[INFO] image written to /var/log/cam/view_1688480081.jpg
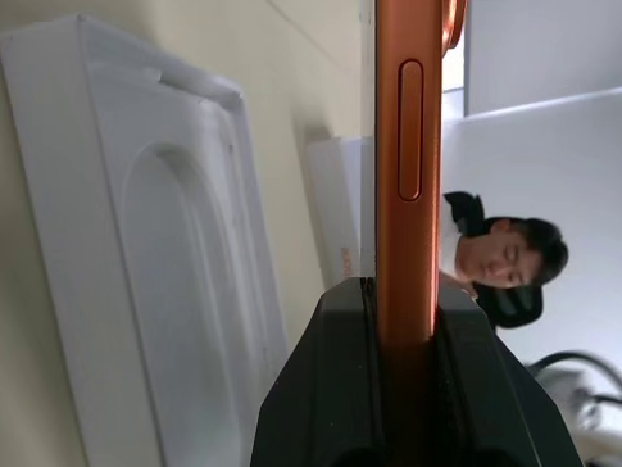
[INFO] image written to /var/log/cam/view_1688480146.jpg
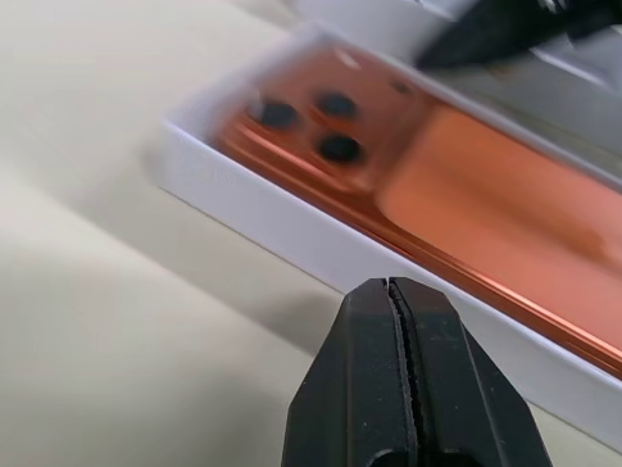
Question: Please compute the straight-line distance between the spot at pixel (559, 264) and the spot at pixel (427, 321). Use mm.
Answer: 69 millimeters

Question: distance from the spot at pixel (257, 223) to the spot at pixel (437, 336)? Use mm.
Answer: 72 millimeters

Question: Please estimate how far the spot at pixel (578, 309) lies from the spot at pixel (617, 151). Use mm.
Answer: 152 millimeters

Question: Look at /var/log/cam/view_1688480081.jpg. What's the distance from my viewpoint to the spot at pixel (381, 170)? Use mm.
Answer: 68 millimeters

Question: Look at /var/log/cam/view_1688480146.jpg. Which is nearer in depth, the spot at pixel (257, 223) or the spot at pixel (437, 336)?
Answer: the spot at pixel (437, 336)

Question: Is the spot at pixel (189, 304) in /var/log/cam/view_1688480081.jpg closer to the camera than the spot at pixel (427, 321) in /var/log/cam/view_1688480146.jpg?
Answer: no

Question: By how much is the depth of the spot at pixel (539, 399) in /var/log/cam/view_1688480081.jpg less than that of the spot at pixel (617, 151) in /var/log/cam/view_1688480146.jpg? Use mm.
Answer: 166 millimeters

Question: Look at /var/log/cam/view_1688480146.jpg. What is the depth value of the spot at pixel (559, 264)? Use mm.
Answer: 124 millimeters

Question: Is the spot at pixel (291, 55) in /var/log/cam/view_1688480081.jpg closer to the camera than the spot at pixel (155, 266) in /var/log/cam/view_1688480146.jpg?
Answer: no

